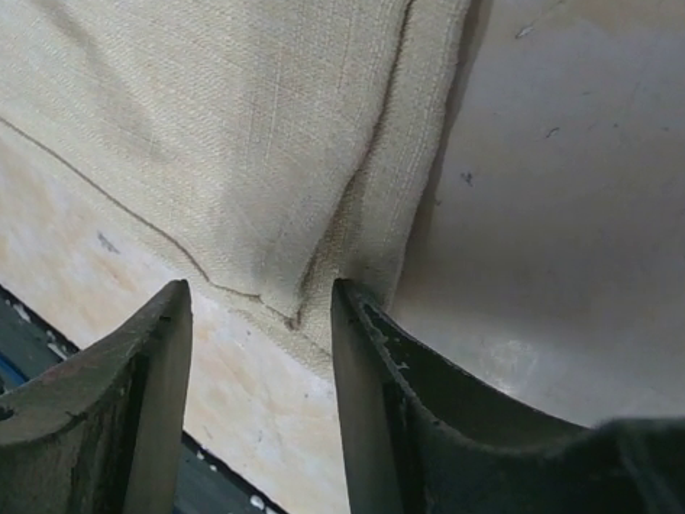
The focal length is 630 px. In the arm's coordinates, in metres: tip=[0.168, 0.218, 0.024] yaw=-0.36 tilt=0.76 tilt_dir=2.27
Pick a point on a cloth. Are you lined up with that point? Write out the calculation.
Cloth: pixel (186, 12)
Spot straight below the gripper: (295, 267)
Offset right in the picture ≈ -0.033 m
Offset up in the picture ≈ 0.058 m
Picture right, in the arm's axes = (cos(yaw), sin(yaw)) = (cos(-0.36), sin(-0.36)) = (0.936, -0.352)
Picture up, in the arm's axes = (-sin(yaw), cos(yaw)) = (0.352, 0.936)
Move = offset right * picture right + offset up * picture up = -0.033 * (0.936, -0.352) + 0.058 * (0.352, 0.936) = (-0.010, 0.066) m
Goal = tip + move = (0.168, 0.218) + (-0.010, 0.066) = (0.158, 0.284) m
Distance to move = sqrt((-0.010)^2 + 0.066^2) = 0.067 m
Lined up (within 0.02 m)? 0.067 >= 0.02, so no
